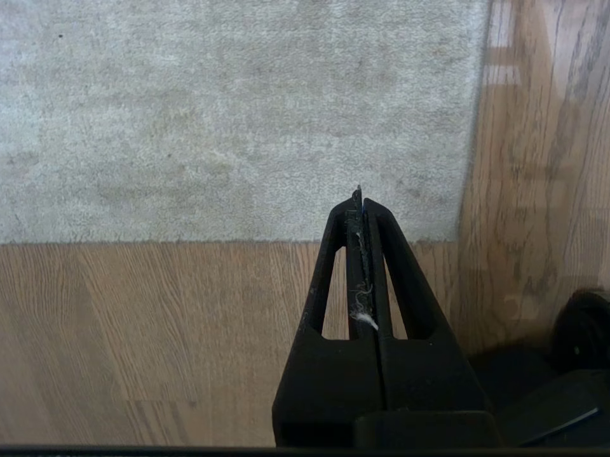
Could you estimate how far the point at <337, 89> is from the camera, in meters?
~0.438 meters
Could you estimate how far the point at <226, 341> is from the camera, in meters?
~0.597 meters
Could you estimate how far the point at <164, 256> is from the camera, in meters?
~0.545 meters
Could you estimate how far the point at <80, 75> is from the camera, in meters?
~0.452 meters
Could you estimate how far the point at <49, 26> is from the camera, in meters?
~0.435 meters
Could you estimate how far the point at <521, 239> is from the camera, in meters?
~0.501 meters
